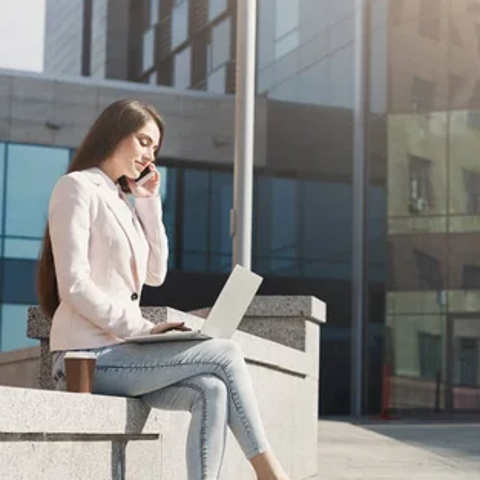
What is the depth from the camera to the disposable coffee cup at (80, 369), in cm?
469.1
